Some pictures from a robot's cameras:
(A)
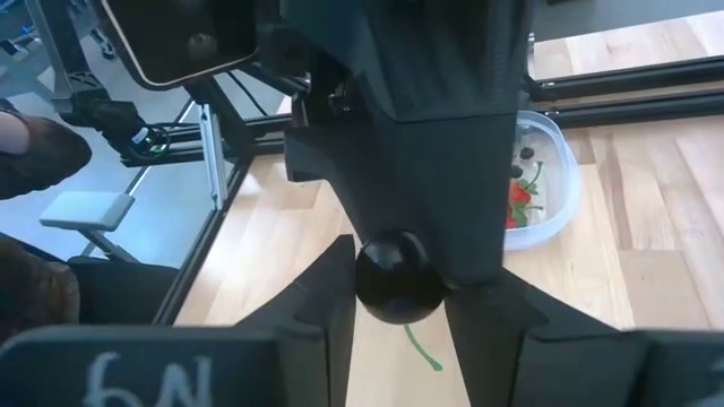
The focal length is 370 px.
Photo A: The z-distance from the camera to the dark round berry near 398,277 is 3 in.
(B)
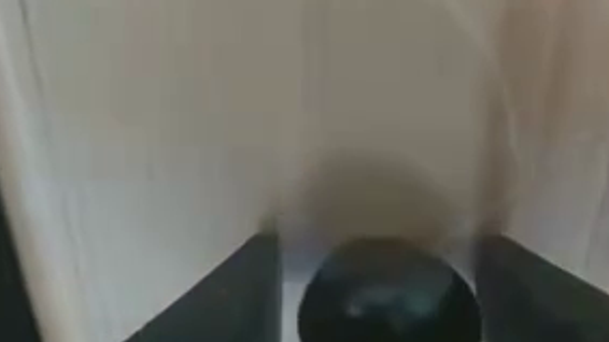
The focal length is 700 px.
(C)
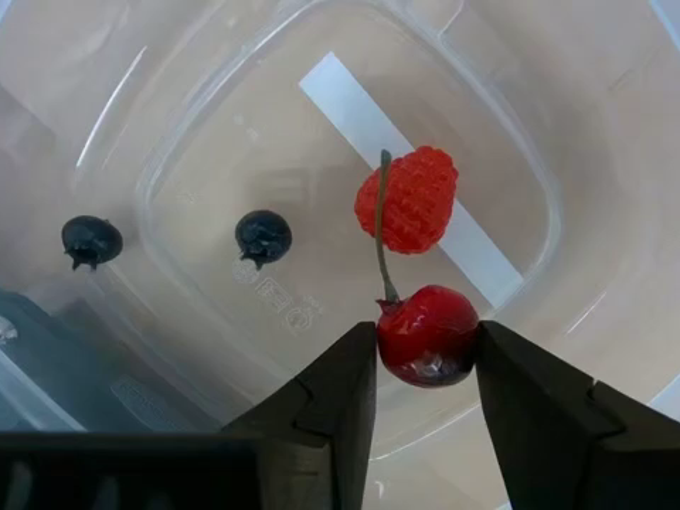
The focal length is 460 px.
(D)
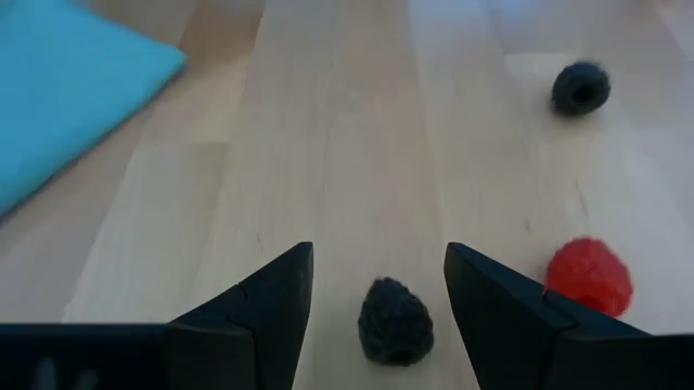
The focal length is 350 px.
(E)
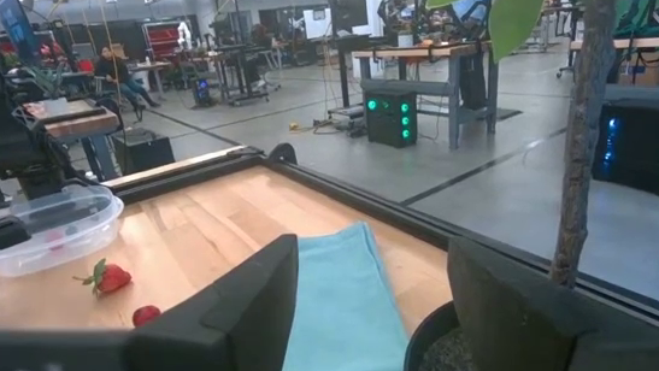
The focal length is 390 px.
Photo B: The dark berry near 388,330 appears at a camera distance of 4 in.
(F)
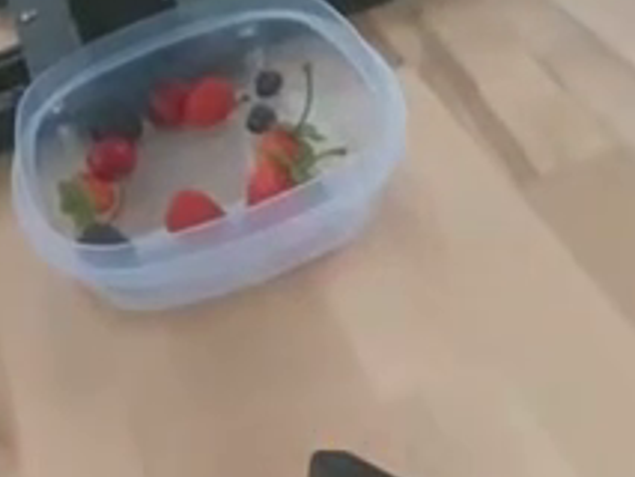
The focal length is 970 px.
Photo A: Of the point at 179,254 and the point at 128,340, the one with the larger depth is the point at 179,254.
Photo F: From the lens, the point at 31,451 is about 15 in away.
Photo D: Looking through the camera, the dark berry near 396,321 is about 4 in away.
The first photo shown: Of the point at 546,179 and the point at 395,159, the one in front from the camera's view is the point at 395,159.
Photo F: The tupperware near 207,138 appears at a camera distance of 20 in.
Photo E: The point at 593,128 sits 5 in from the camera.
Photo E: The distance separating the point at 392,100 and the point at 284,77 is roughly 74 in.
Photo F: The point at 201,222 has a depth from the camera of 17 in.
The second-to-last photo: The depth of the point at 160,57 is 173 in.
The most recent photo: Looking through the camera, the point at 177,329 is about 17 in away.
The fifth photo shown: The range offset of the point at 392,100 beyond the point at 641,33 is 38 in.
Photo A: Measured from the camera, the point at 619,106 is 17 in away.
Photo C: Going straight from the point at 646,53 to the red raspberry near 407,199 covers 3 in.
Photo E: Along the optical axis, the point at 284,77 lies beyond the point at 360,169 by 68 in.
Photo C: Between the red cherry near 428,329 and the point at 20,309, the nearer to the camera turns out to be the red cherry near 428,329.
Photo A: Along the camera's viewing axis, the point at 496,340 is 3 in out.
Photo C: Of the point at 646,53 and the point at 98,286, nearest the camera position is the point at 646,53.
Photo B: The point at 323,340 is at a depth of 4 in.
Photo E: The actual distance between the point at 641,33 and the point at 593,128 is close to 126 in.
